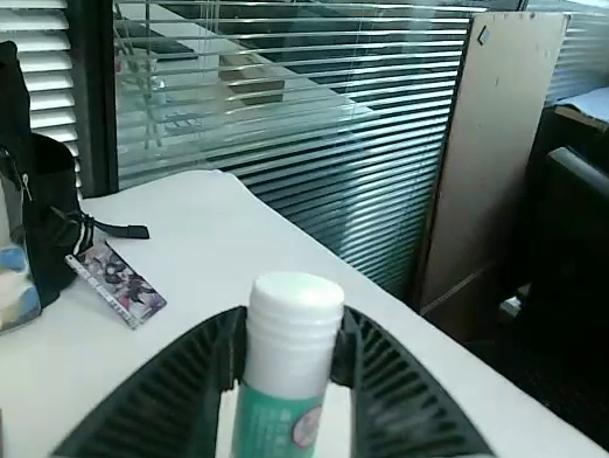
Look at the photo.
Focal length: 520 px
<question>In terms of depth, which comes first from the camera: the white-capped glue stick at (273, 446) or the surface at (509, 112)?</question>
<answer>The white-capped glue stick at (273, 446) is the nearer one.</answer>
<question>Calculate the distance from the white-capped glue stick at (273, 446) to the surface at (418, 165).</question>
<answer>The distance is about 1.154m.</answer>
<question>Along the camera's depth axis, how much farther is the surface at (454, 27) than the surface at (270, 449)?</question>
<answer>Just about 0.938m.</answer>
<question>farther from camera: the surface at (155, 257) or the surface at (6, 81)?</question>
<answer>Farther: the surface at (155, 257)</answer>
